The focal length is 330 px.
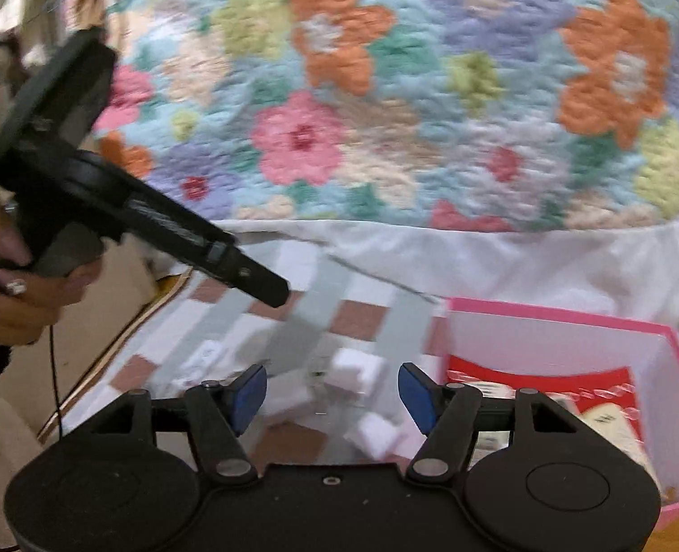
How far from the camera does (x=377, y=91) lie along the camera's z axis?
1.127 feet

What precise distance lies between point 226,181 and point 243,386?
1.559 feet

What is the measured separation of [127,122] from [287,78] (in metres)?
0.288

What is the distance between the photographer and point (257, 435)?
32.7cm

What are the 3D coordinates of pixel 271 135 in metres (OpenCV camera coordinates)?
(-0.104, -0.220, 0.484)

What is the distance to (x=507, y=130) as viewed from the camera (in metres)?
0.280

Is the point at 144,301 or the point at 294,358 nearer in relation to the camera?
the point at 294,358

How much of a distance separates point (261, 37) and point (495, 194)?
0.405m

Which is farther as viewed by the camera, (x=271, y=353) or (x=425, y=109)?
(x=271, y=353)

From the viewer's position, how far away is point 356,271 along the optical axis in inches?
20.37

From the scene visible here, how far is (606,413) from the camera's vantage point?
247 millimetres

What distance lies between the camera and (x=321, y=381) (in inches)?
13.61

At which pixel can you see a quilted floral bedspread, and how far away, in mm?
[380, 119], 375 mm

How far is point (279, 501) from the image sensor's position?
46 millimetres

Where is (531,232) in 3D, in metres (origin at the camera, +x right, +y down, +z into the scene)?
(0.229, -0.054, 0.352)

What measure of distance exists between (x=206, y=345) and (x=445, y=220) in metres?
0.365

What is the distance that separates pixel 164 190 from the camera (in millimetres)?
498

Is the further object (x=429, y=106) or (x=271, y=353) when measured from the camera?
(x=271, y=353)
